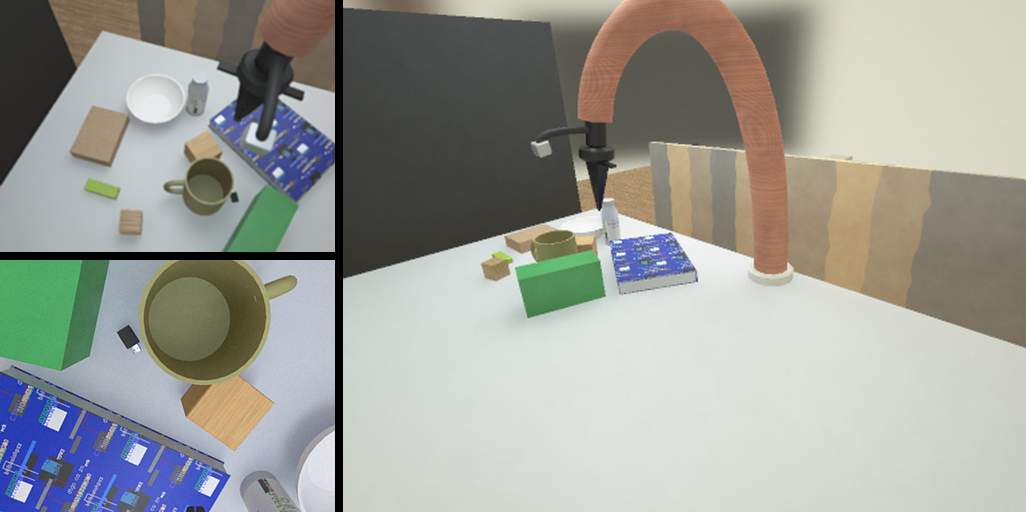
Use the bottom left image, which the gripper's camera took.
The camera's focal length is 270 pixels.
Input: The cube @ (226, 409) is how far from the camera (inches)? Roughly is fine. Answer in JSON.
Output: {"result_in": 9}
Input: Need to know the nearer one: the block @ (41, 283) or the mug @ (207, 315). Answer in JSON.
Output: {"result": "block"}
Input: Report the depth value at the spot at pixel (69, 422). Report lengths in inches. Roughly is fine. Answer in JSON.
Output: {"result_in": 10}
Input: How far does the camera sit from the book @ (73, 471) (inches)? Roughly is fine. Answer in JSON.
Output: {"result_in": 10}
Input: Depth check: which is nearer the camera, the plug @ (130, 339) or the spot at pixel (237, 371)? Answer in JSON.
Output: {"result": "spot at pixel (237, 371)"}
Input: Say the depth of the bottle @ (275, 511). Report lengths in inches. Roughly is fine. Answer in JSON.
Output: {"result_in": 9}
